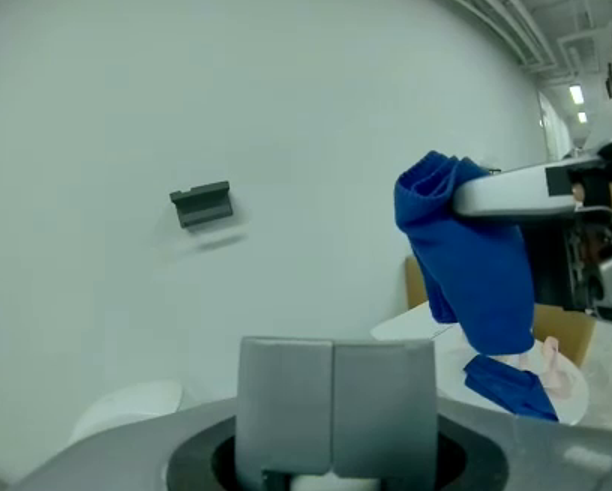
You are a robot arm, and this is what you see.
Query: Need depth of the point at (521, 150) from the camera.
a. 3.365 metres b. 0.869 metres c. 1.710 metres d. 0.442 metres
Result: c
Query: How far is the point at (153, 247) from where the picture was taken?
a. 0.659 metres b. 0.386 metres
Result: a
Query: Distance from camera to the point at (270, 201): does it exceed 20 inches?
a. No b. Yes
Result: b
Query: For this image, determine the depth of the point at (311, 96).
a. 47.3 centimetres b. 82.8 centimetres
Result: b
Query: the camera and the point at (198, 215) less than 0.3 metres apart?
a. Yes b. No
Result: b
